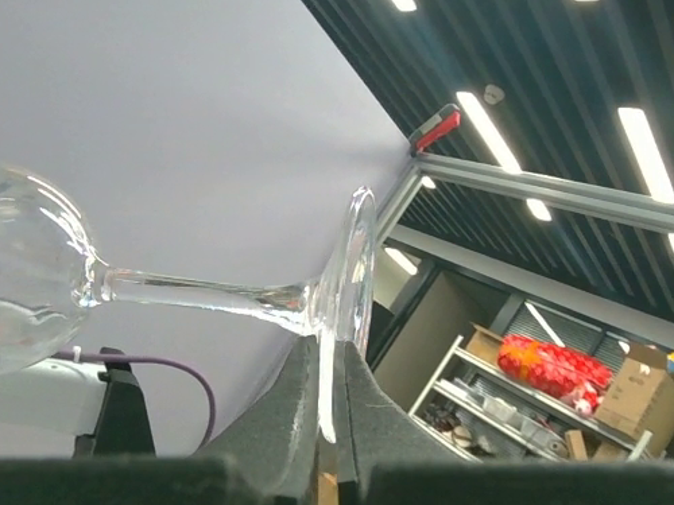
Please identify which of the spot at [658, 76] and the spot at [426, 255] is nearest the camera.
Answer:
the spot at [658, 76]
Is the spot at [258, 424] further away from the camera than the spot at [236, 274]? Return a boolean.
Answer:
false
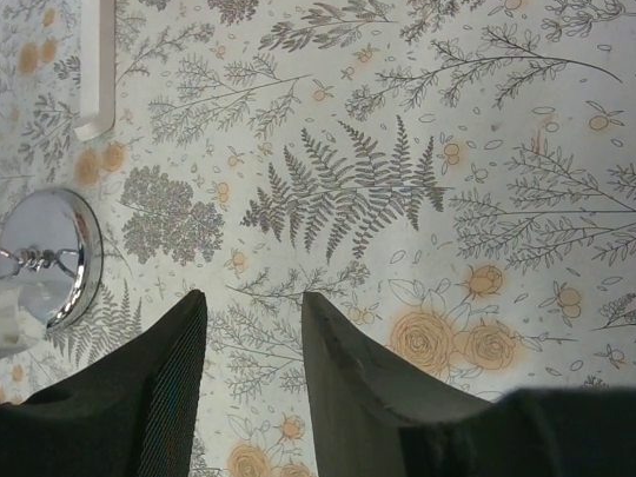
Please identify which of the spot at [369, 32] and the spot at [545, 77] is nearest the camera.
Answer:
the spot at [545, 77]
Is the spot at [5, 379] further away from the camera than the spot at [582, 328]? Return a boolean.
Answer:
true
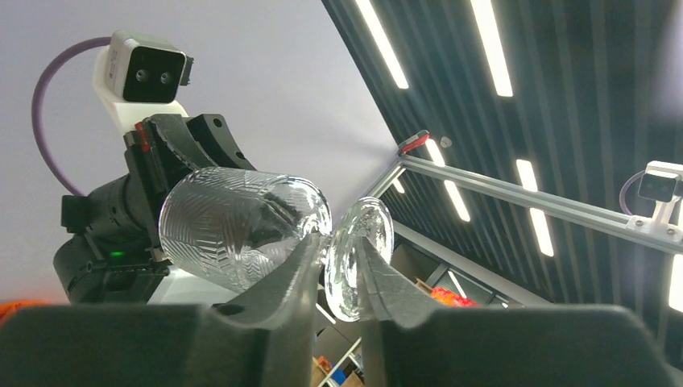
Please identify which of the spot at [432, 227] and the spot at [493, 106] is nearest the camera.
Answer:
the spot at [493, 106]
Is the spot at [118, 59] further away from the camera than the spot at [598, 97]? Return a boolean.
Answer:
false
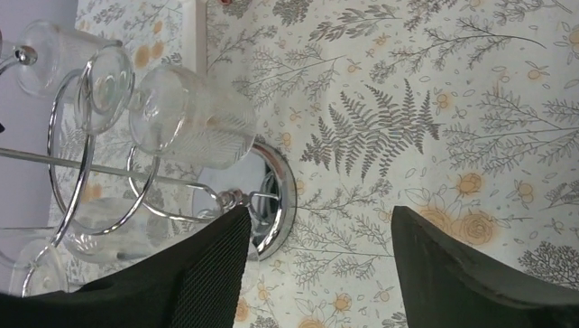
Please identify which of the spot at [281, 286] and the spot at [183, 264] is nearest the camera.
Answer:
the spot at [183, 264]
Is the spot at [434, 152] further away from the camera than the spot at [317, 143]? Return a boolean.
Answer:
false
